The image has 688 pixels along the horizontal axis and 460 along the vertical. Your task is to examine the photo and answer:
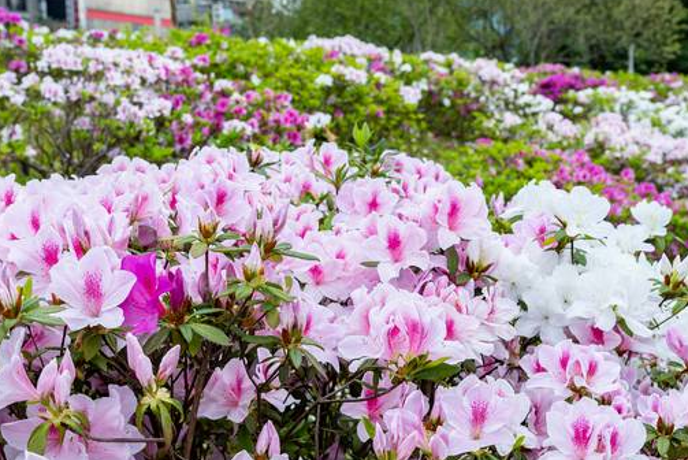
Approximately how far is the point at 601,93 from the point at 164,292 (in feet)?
34.2

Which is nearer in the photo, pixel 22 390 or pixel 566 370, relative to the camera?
pixel 22 390

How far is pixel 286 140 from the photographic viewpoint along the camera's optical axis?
5.10m

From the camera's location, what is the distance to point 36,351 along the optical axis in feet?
3.87

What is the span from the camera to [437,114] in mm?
9130

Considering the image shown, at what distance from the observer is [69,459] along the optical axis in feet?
3.54

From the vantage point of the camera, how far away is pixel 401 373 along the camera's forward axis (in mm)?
1219

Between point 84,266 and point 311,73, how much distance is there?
21.1 ft

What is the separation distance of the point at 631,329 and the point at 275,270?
1.91ft

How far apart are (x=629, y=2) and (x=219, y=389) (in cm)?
2470

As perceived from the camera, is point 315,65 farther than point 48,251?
Yes

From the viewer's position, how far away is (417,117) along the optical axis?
7781 mm

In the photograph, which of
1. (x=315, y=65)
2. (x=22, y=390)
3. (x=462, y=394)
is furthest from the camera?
(x=315, y=65)

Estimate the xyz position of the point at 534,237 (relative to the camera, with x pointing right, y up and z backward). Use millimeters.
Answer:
(338, -14, -1683)

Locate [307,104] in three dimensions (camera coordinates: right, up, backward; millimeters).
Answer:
(-273, 917, -6986)

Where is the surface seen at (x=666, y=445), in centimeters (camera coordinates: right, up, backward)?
(44, -30, -129)

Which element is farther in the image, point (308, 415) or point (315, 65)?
point (315, 65)

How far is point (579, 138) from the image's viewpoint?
8185 mm

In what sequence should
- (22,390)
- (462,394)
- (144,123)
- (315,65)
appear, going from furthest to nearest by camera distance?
(315,65) > (144,123) > (462,394) > (22,390)

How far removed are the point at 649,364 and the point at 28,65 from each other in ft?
22.4

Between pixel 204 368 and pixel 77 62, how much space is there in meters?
4.78

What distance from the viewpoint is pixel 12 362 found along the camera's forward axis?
1.04 m

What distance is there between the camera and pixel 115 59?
5579 millimetres
